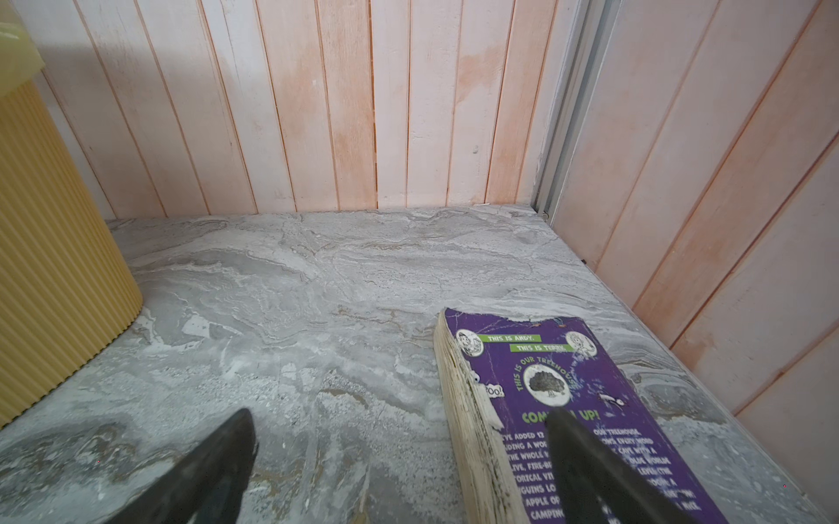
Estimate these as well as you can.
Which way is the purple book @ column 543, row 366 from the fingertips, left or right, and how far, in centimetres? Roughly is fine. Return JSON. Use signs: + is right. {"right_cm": 11}
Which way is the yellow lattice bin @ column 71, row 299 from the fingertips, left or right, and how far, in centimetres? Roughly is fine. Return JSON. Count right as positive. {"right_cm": -25}
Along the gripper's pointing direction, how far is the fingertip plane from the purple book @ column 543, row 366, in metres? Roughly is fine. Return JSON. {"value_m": 0.09}
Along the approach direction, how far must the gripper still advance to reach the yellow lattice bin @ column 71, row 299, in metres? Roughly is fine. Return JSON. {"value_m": 0.13}
